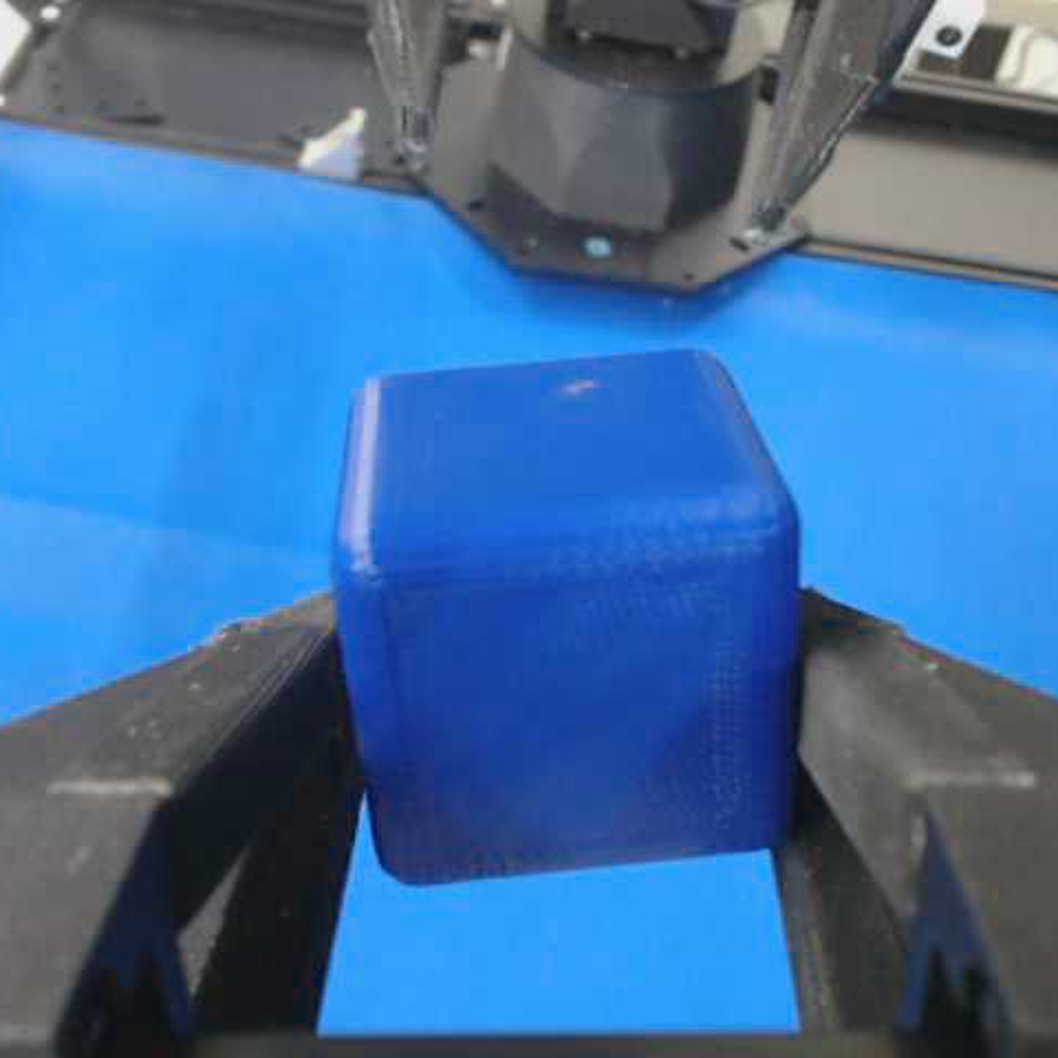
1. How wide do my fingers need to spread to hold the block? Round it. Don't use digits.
Four centimetres.
